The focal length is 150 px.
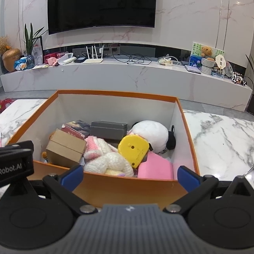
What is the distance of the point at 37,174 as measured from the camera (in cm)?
19.1

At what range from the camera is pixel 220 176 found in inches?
11.64

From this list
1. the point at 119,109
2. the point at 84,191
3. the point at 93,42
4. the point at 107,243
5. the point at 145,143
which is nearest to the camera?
the point at 107,243

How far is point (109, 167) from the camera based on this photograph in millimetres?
229

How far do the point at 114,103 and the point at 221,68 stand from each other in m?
1.554

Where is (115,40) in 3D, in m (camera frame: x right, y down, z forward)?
(-0.123, -0.964, 1.447)

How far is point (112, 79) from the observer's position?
4.913 ft

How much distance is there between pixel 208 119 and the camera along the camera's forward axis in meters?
0.484

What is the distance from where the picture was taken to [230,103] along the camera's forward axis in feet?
4.536

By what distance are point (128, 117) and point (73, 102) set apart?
0.151 meters

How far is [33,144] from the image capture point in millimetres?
276

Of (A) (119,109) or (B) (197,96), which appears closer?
(A) (119,109)

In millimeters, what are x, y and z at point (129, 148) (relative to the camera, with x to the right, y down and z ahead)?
(4, 40, 271)

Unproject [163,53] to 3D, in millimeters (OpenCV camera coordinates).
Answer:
(412, -836, 1510)

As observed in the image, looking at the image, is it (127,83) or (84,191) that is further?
(127,83)

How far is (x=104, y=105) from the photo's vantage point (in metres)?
0.364

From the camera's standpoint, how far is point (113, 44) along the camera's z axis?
1.501 m

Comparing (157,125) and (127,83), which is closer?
(157,125)

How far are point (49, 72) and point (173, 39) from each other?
56.89 inches

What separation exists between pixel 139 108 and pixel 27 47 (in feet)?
6.822

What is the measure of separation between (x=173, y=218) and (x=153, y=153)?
24.7cm

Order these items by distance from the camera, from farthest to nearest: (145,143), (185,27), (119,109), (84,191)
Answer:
1. (185,27)
2. (119,109)
3. (145,143)
4. (84,191)

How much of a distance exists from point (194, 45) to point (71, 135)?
5.339ft
